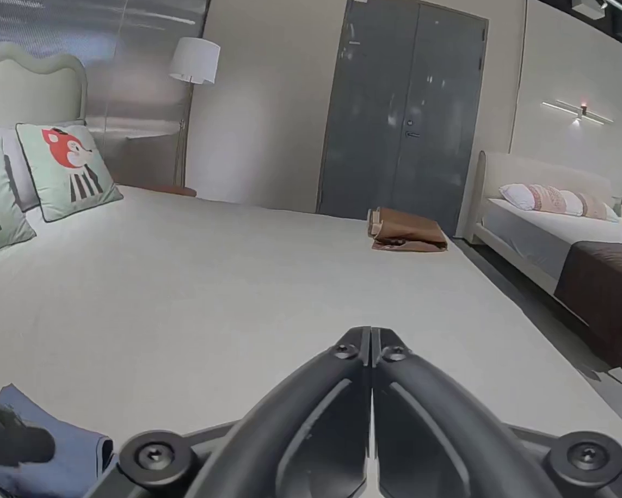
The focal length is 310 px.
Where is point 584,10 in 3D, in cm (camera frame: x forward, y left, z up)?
(175.7, -299.4, 264.6)

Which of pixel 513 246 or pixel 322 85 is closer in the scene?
pixel 513 246

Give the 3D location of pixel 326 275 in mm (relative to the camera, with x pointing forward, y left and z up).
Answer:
(819, -40, -69)

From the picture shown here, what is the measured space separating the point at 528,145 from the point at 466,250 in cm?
133.8

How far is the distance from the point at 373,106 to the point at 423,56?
704mm

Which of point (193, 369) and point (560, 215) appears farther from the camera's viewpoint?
point (560, 215)

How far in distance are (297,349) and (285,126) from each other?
2567mm

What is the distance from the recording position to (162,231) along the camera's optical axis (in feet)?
3.179

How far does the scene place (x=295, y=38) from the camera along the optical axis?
2.433 m

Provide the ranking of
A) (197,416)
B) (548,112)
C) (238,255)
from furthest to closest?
(548,112)
(238,255)
(197,416)

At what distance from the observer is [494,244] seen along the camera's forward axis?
2309mm

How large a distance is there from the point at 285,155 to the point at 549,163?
2732 mm

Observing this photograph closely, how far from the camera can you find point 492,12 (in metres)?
2.071

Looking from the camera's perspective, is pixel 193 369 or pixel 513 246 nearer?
pixel 193 369

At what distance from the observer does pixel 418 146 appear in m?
2.688

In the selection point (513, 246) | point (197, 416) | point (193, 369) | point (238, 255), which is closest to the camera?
point (197, 416)

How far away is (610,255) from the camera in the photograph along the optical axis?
1081 millimetres

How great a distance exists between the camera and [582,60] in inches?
80.13

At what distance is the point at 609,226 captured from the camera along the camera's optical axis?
1787mm

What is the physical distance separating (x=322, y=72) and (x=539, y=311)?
264.1cm

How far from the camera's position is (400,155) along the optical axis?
2.742 meters

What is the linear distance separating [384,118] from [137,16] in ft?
7.466

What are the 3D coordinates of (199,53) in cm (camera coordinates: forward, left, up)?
(186.2, 87.4, 133.4)
